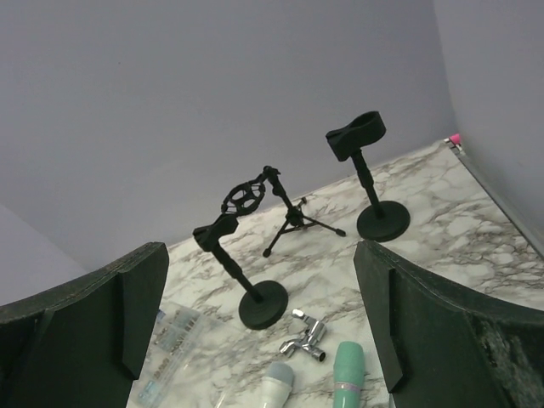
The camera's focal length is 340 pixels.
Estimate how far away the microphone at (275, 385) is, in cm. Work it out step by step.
True size ~ 4.5 cm
Edges: (263, 383), (291, 388)
Size in the image = sqrt((291 - 263)**2 + (388 - 383)**2) = 28 px
Distance = focal length * true size / size in the image = 340 * 4.5 / 28 = 54.6 cm
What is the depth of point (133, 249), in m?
1.066
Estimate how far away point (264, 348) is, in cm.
61.4
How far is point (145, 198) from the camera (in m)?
0.942
